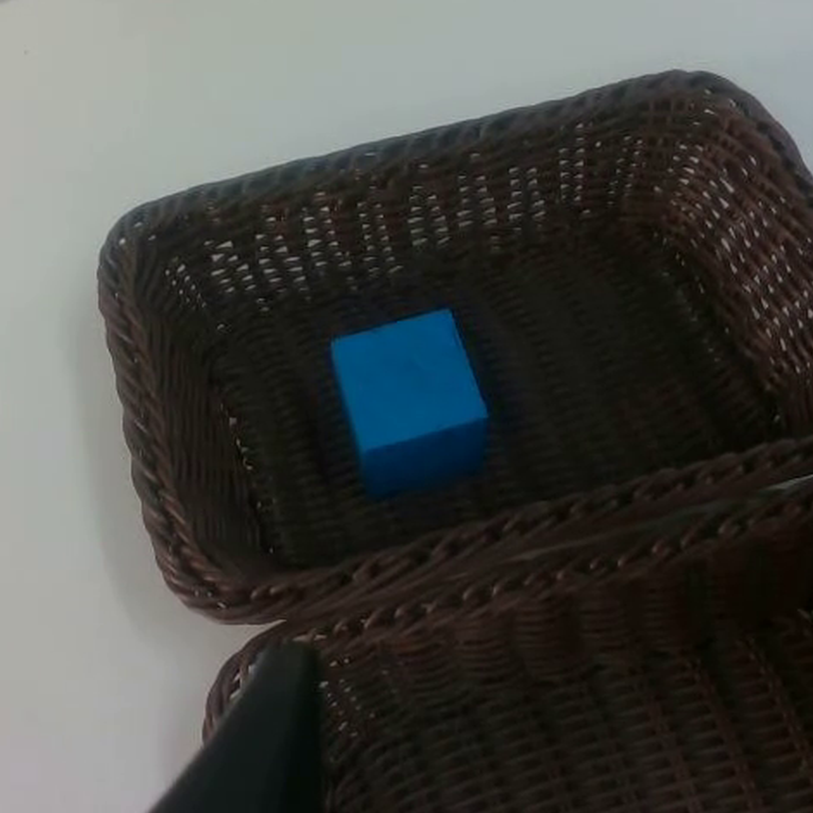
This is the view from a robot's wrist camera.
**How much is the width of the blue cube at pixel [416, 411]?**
Roughly 4.9 cm

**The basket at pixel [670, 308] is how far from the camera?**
Roughly 47.5 cm

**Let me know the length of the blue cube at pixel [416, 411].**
Roughly 6.9 cm

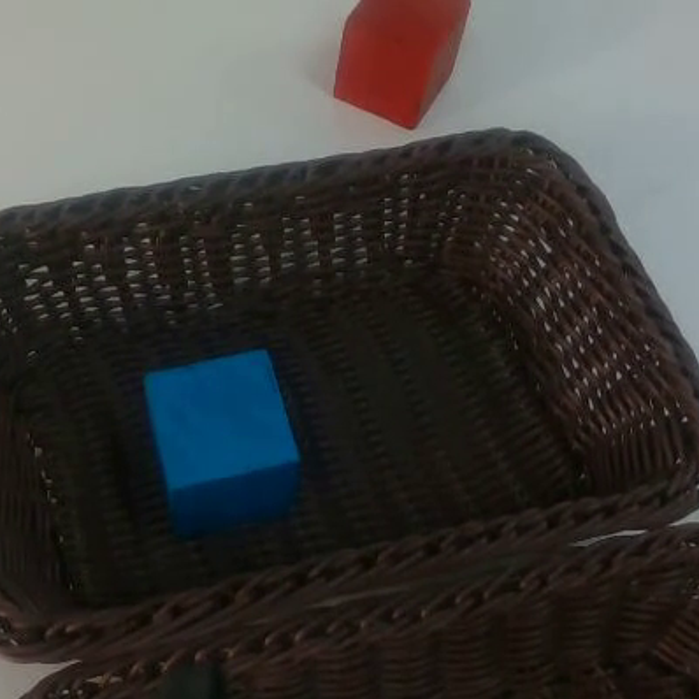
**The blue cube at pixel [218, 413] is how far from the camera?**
Roughly 40.0 cm

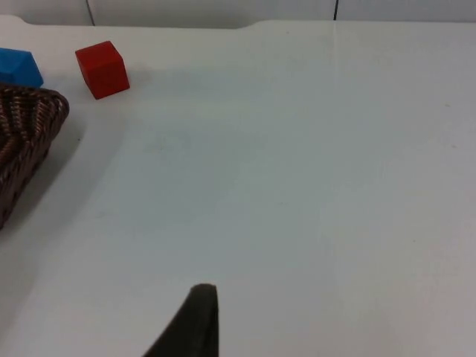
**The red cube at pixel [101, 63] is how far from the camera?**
Roughly 58.0 cm

